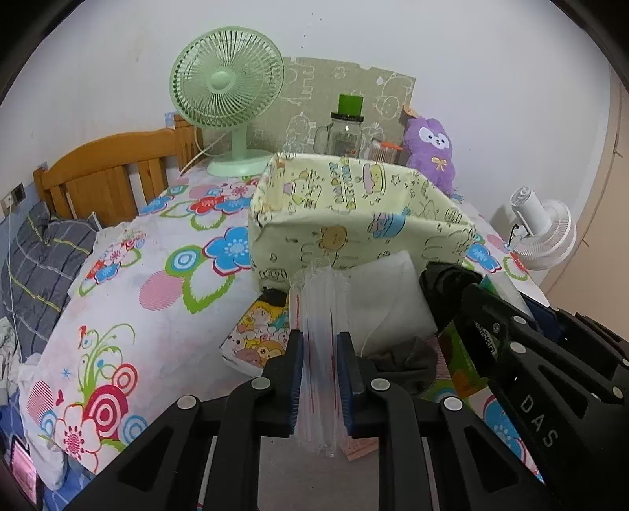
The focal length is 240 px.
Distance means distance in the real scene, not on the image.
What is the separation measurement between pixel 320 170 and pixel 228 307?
0.20 metres

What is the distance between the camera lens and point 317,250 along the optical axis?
0.604ft

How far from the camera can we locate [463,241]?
18.5 centimetres

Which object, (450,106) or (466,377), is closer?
(466,377)

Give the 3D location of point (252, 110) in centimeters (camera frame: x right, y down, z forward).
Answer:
(-11.8, -30.1, 35.8)

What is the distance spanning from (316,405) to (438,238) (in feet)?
0.52

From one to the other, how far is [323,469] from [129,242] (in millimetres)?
358

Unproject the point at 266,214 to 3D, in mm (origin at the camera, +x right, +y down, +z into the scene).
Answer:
(-35, -42, 160)

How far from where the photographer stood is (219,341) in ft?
0.62

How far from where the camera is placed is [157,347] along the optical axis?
0.17 meters

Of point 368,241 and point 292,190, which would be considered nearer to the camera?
point 368,241

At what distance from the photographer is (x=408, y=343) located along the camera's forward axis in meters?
0.14

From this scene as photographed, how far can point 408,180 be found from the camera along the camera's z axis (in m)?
0.29

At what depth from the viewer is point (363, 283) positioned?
0.580 ft

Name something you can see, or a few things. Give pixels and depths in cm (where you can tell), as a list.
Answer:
- green fan (226, 90): 30.2 cm
- cartoon-printed packet (256, 334): 17.3 cm
- black crumpled bag (448, 281): 14.2 cm
- dark grey cloth (407, 364): 13.2 cm
- glass jar (346, 132)
- purple plush toy (431, 151): 47.9 cm

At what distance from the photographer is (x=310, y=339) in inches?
4.60

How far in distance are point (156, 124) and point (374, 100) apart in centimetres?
61.3

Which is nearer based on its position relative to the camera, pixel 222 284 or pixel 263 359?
pixel 263 359
